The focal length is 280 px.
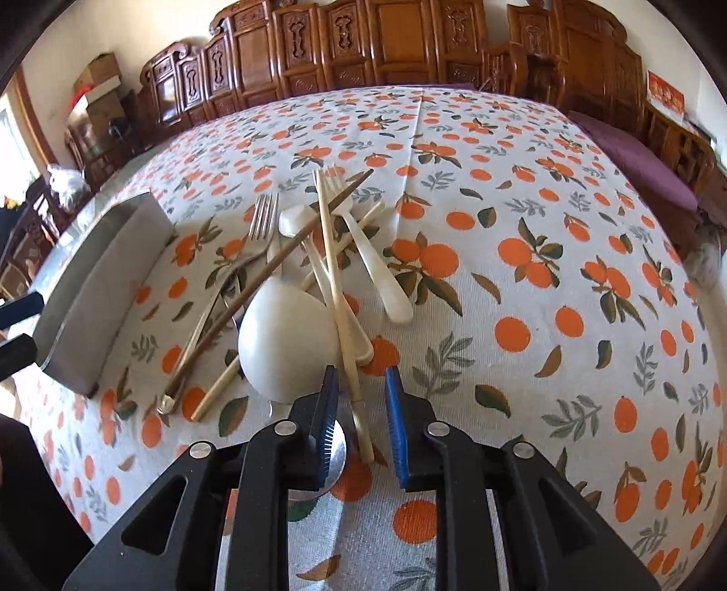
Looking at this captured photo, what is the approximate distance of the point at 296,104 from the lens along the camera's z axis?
18.65 inches

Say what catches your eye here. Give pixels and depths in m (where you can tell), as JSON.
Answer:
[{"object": "purple cushioned bench", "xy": [636, 159]}, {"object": "white ladle spoon", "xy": [287, 337], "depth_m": 0.124}, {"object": "orange-print cloth", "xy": [523, 254], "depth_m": 0.161}]

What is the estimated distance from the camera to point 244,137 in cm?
39.0

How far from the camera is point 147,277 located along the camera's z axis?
8.22 inches

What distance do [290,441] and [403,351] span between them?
7.9cm

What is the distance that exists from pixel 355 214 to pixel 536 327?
14.8 cm

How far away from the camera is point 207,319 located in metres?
0.165

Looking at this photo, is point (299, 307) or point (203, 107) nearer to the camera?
point (299, 307)

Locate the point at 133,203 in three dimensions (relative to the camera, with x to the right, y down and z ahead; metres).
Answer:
(-0.264, -0.119, 0.226)

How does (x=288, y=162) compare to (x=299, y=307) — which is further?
(x=288, y=162)

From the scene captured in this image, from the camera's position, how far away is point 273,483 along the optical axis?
0.182 feet

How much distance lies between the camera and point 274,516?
4.7 cm

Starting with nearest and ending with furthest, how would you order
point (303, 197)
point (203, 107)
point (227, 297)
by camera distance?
point (227, 297) → point (303, 197) → point (203, 107)

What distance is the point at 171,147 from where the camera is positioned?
0.528 meters

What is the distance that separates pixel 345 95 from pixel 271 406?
1.909ft

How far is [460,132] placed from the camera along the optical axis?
281 millimetres

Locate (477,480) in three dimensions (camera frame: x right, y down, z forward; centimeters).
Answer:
(2.9, 4.3, 5.6)

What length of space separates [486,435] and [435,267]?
10.0cm
